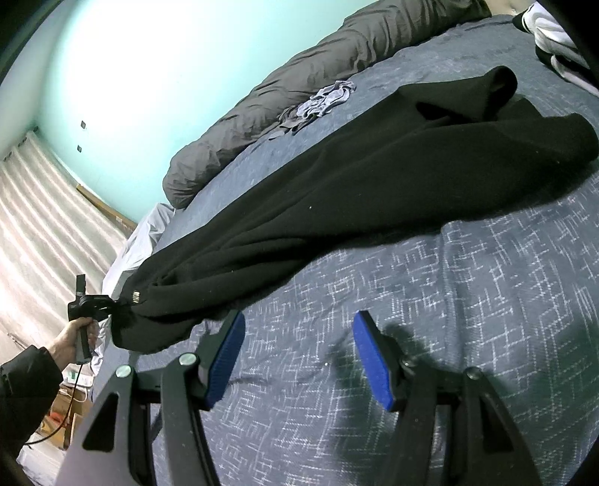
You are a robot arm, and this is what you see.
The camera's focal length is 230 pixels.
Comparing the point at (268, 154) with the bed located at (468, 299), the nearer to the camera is the bed located at (468, 299).
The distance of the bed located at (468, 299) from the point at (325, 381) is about 101 millimeters.
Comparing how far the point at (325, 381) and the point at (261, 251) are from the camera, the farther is the point at (261, 251).
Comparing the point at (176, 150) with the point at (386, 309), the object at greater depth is the point at (176, 150).
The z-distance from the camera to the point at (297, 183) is 287 millimeters.
